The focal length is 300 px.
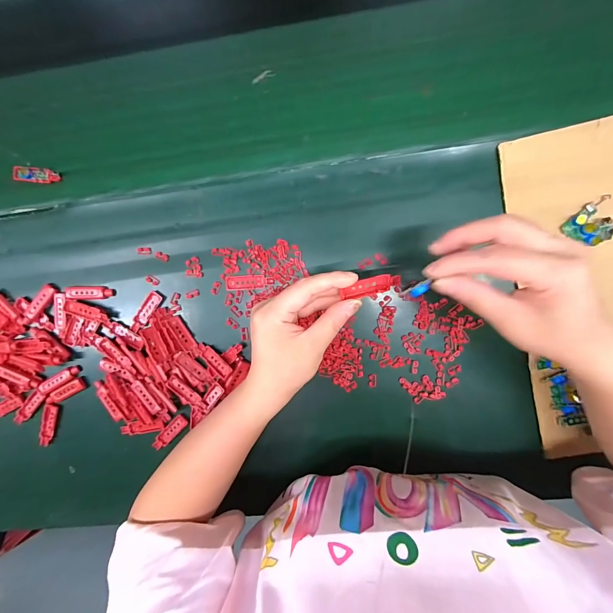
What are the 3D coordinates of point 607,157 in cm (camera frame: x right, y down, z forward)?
(30.7, -15.2, 31.1)

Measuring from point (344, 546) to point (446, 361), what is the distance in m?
0.21

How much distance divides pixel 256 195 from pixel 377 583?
353 millimetres

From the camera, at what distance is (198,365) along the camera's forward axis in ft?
1.18

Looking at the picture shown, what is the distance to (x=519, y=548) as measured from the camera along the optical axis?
200 millimetres

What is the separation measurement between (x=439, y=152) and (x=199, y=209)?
272 millimetres

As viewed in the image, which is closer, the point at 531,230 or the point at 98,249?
the point at 531,230

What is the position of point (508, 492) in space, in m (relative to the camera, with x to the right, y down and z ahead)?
(0.179, 0.165, 0.270)

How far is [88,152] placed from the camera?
38.3 cm

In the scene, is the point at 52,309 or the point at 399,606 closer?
the point at 399,606

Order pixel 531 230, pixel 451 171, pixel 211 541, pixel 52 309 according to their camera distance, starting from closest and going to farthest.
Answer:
pixel 531 230
pixel 211 541
pixel 451 171
pixel 52 309

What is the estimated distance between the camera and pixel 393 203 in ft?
1.10

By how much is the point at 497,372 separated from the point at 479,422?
0.06 meters

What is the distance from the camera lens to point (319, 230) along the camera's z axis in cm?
35.5

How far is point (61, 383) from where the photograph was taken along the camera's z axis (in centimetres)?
37.3

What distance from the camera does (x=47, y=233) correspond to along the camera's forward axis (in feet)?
1.16

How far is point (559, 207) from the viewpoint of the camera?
0.32 meters

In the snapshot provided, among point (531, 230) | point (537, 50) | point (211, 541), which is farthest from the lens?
point (537, 50)

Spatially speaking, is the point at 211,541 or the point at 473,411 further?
the point at 473,411

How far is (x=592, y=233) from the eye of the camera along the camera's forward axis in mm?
311

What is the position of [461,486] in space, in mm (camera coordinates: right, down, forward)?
(136, 158, 267)

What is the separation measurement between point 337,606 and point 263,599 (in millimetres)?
54

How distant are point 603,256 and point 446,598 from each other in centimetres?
34.2
